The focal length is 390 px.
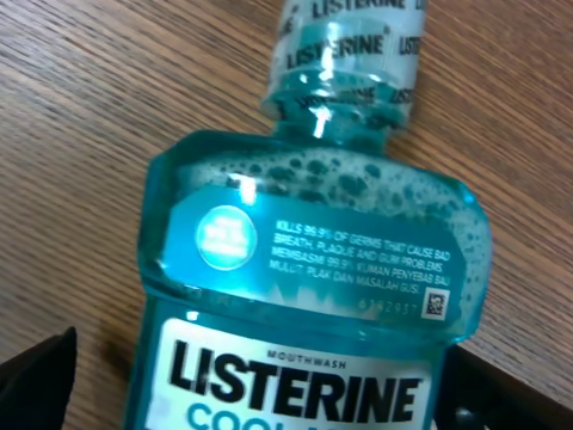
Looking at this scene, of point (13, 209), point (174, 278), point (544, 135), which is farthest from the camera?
point (544, 135)

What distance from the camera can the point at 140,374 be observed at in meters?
0.08

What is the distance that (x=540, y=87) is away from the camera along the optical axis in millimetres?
121

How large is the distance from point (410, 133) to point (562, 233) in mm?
56

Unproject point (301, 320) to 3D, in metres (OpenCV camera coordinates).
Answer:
(0.003, 0.020, 0.072)

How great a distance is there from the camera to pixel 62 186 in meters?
0.10

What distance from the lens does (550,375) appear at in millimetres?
124

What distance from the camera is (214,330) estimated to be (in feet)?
0.24

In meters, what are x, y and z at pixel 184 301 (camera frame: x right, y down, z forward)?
(-0.020, 0.017, 0.074)

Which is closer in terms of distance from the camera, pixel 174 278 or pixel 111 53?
pixel 174 278

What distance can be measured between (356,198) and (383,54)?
31mm

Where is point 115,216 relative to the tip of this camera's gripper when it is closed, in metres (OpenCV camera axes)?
(-0.038, -0.034, 0.008)

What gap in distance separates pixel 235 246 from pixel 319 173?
2.0 cm

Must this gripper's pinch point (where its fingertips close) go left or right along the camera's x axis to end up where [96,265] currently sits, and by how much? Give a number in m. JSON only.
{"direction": "left", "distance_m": 0.043}

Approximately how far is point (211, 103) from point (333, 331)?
0.07 meters

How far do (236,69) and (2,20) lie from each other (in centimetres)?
6.4

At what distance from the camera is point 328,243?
0.07 m

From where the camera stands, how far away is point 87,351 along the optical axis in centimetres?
10.2

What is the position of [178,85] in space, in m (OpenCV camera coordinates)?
(-0.030, -0.036, 0.104)

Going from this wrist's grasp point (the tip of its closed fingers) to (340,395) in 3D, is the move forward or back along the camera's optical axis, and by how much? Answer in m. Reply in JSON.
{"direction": "back", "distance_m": 0.019}

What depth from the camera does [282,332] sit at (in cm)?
7.3

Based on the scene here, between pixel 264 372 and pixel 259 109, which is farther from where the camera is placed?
pixel 259 109

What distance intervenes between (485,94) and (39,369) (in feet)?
0.44

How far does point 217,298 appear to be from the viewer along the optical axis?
0.07 metres

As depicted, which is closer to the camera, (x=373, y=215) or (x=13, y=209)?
(x=373, y=215)

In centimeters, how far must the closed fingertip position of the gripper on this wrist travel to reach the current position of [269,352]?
2.4

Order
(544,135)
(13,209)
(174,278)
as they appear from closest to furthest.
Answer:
(174,278)
(13,209)
(544,135)
